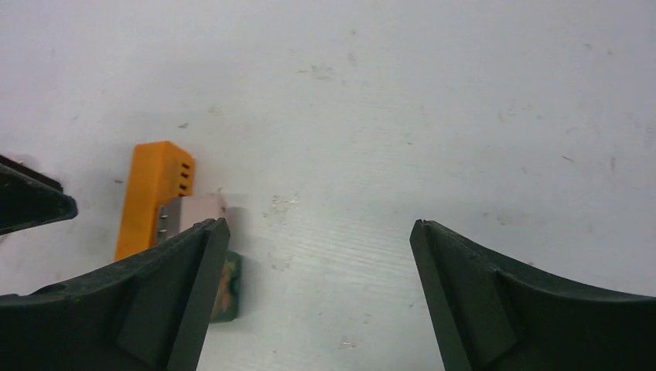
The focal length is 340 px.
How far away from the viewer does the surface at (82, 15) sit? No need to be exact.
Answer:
47cm
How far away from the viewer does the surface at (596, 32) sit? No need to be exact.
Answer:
29cm
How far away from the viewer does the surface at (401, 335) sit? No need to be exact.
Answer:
25cm
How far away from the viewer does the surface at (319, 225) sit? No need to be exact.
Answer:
29cm
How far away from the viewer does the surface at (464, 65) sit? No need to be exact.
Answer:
31cm
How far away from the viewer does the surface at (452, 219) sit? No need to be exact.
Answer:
27cm
